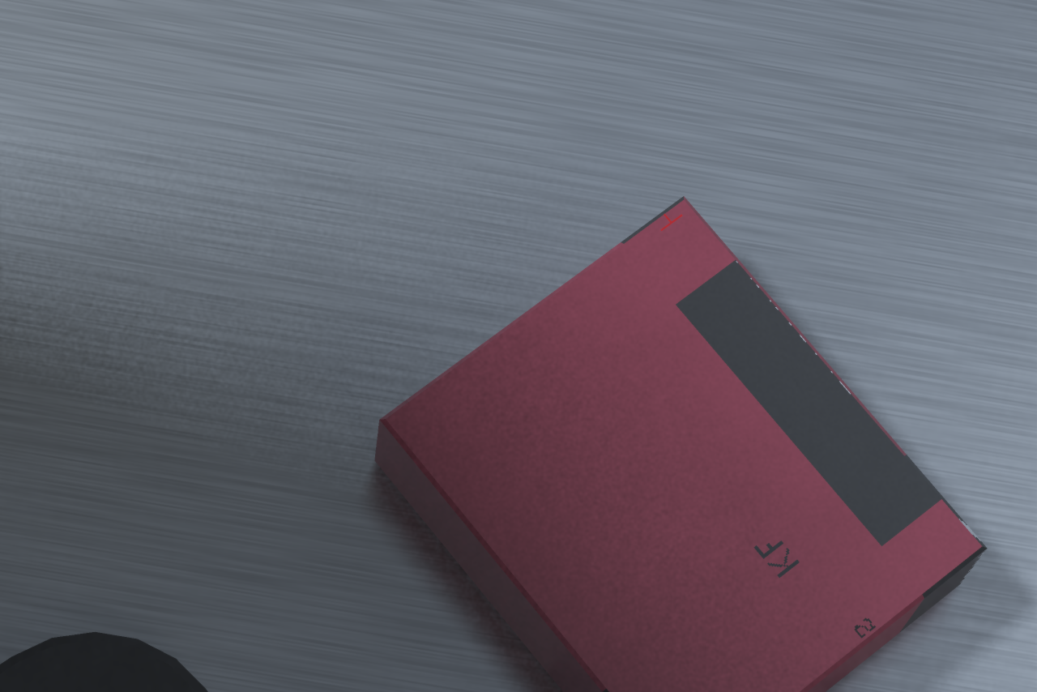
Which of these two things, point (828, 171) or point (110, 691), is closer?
point (110, 691)

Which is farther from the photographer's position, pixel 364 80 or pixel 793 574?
pixel 364 80

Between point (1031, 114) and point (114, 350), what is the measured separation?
19.0 cm

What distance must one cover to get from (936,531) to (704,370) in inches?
2.05

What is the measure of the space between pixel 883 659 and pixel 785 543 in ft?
0.12

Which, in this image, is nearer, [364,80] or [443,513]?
[443,513]

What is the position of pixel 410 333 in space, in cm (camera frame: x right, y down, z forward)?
(-2.1, -0.2, 64.4)

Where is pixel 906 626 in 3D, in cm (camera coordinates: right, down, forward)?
(7.4, 5.3, 63.1)

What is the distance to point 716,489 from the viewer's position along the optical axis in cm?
61.0

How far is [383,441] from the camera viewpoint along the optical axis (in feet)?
2.03

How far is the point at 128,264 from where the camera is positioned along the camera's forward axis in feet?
2.12

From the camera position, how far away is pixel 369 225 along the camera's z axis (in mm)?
651

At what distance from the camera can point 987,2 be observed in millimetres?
678

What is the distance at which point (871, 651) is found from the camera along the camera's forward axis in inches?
24.51

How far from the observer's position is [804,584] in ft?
1.99

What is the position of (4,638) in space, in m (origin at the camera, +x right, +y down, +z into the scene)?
(-0.096, 0.054, 0.618)

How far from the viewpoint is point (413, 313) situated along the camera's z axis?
2.118 ft

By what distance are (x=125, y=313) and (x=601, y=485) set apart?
0.10 metres

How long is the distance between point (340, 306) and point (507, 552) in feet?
0.23

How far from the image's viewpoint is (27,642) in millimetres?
618

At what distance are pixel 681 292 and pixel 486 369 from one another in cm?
4.0
